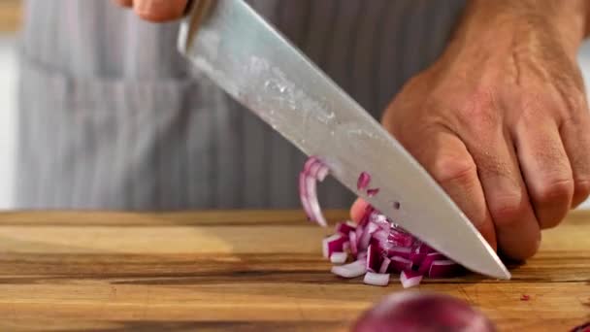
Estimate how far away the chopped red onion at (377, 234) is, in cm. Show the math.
Endpoints: (306, 159), (459, 273)
True size ≈ 9.2 cm
Size in pixels = √((459 - 306)² + (273 - 159)²) = 191 px
Focal length ≈ 1670 px
Distance = focal length × true size / size in pixels = 1670 × 9.2 / 191 = 80.4 cm
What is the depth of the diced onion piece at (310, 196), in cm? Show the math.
Endpoints: (314, 157), (312, 221)
True size ≈ 3.1 cm
Size in pixels = √((314 - 312)² + (221 - 157)²) = 64 px
Distance = focal length × true size / size in pixels = 1670 × 3.1 / 64 = 80.9 cm
